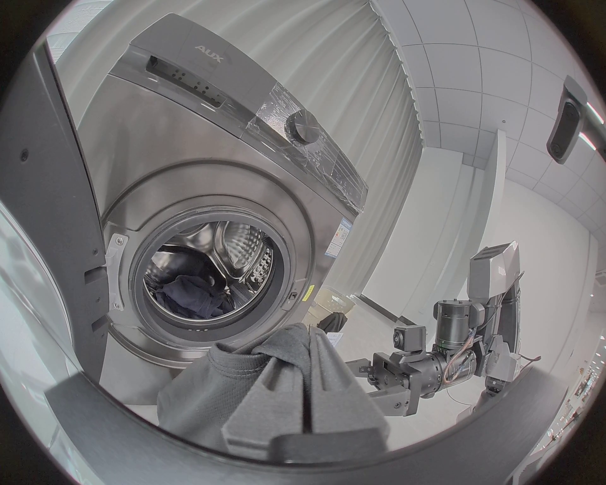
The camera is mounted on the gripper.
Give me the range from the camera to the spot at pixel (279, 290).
Looks like 38.5 cm.
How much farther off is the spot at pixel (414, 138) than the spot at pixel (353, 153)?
Looks like 78.0 cm.
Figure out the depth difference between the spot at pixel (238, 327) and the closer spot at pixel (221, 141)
My estimate is 18.2 cm.
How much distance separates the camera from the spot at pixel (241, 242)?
It's about 60.2 cm away.
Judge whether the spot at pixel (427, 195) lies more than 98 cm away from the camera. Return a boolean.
true
